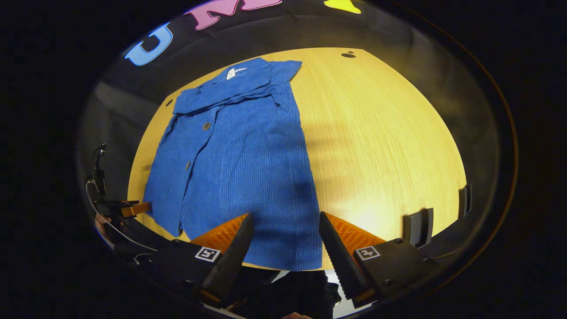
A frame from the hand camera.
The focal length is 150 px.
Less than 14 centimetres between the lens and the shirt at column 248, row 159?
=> No
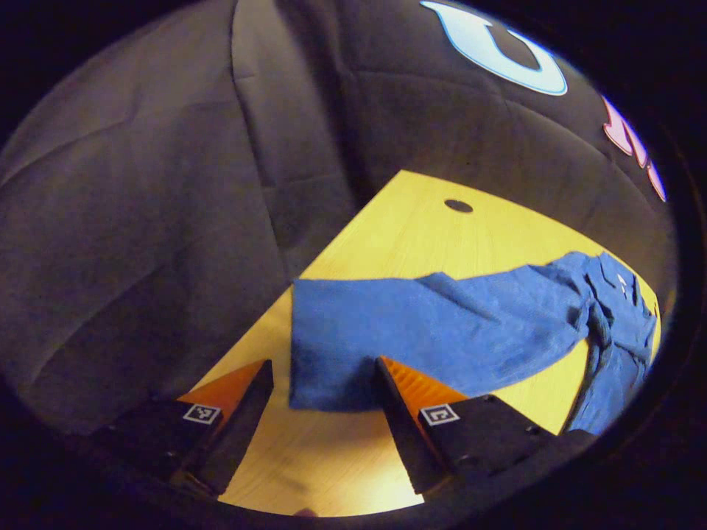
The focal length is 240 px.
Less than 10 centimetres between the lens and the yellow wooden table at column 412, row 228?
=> No
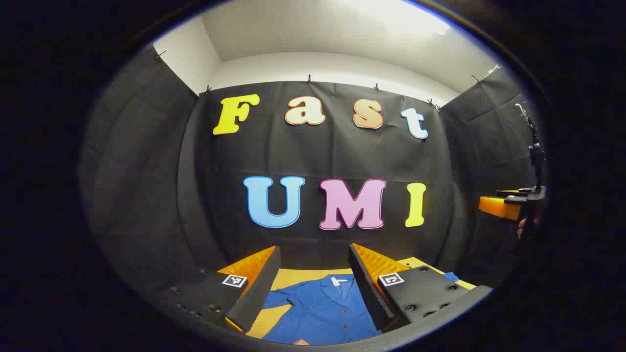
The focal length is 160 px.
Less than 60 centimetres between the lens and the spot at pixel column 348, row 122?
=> No
